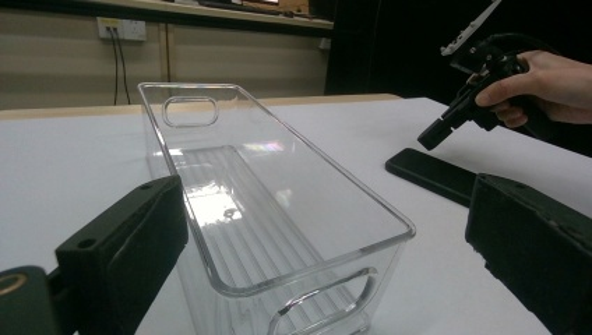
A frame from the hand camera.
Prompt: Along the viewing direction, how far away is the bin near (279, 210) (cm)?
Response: 26.6cm

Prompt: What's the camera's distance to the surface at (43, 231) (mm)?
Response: 212mm

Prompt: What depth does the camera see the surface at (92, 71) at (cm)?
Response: 128.5cm

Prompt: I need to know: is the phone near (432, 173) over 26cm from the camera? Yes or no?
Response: Yes

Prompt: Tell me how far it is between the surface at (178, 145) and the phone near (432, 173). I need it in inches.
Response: 11.5in

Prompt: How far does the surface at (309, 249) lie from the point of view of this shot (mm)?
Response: 229mm

